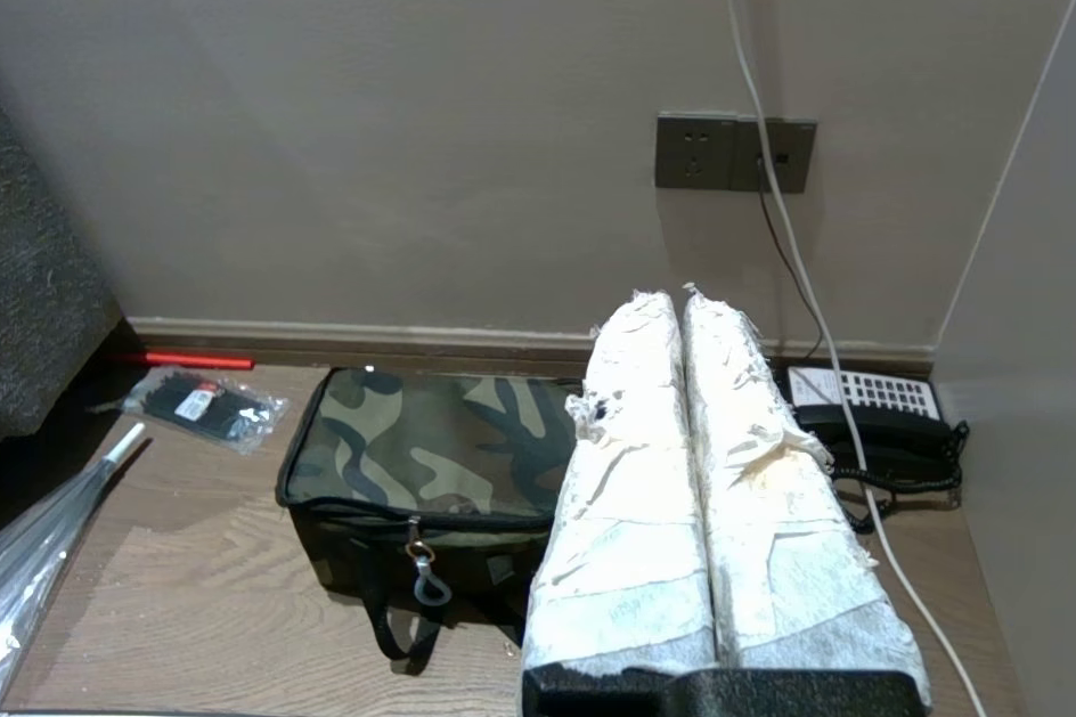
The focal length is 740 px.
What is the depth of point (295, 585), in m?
0.843
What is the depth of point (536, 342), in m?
1.031
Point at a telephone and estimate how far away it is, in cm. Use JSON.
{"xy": [913, 445], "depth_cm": 92.6}
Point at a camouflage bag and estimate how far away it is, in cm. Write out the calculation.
Pixel: (422, 473)
Endpoints: (414, 661), (431, 375)
Size in the image = sqrt((431 - 414)^2 + (661 - 375)^2) = 287 px
True size: about 30.5 cm
Depth = focal length * true size / size in the image = 740 * 30.5 / 287 = 78.6 cm
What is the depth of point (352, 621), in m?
0.813
